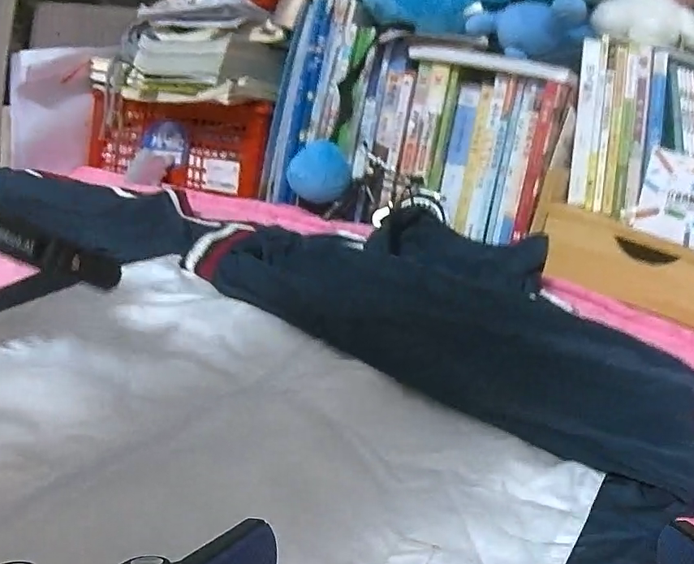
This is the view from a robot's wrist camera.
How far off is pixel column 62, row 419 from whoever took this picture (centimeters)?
The depth is 27.2 cm.

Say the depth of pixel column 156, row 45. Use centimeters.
79.9 cm.

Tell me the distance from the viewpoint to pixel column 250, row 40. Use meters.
It's roughly 0.742 m from the lens.

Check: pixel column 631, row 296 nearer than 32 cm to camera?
no

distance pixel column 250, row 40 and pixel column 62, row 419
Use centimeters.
Around 59.9 cm, point to point.

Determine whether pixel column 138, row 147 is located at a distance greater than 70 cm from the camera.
yes

